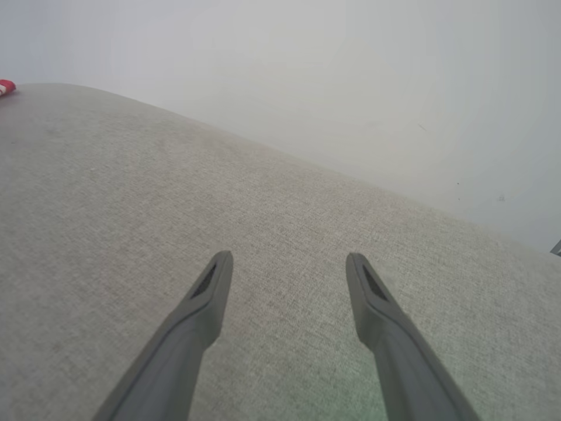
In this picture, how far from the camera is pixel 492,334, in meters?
0.139 m
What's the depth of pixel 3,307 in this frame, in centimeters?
12.2 cm
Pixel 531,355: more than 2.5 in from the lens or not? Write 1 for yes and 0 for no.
1
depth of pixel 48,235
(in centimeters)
15.8 cm
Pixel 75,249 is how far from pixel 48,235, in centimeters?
2.2 cm
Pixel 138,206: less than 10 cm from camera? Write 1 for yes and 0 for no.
0
